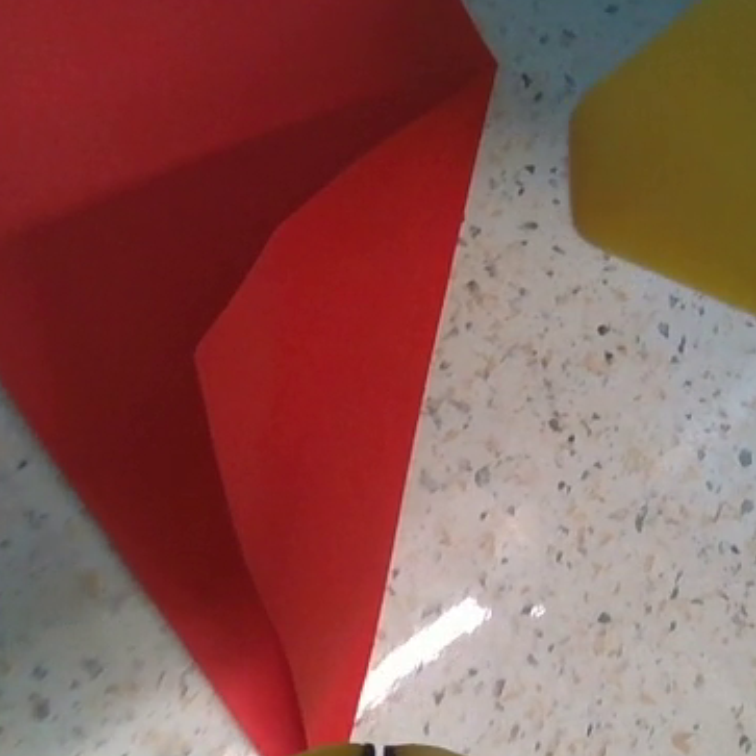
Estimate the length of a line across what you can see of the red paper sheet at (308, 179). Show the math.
Physical size ≈ 10.0 cm
Opposite edges: (6, 386), (488, 57)
Size in pixels = √((488 - 6)² + (386 - 57)²) = 584 px
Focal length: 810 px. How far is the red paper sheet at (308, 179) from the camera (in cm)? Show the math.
Depth = focal length · physical size / size in pixels = 810 · 10.0 / 584 = 13.9 cm
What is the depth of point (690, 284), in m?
0.07
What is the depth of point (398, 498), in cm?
14.5
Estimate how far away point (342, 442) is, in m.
0.14
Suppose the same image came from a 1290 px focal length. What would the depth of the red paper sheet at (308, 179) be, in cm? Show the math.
Depth = focal length · physical size / size in pixels = 1290 · 10.0 / 584 = 22.1 cm
